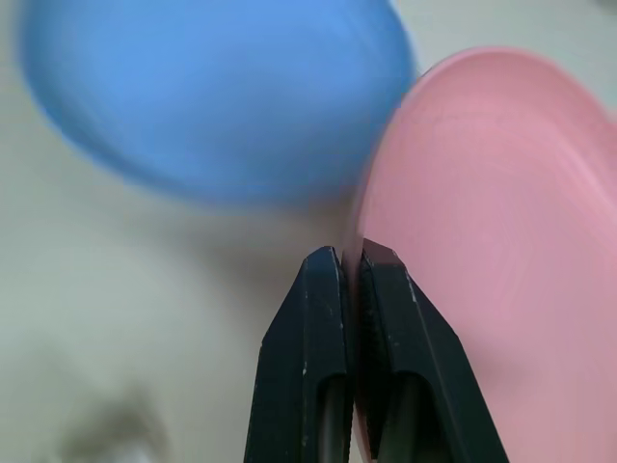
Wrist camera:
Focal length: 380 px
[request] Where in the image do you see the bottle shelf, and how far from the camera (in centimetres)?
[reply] not found
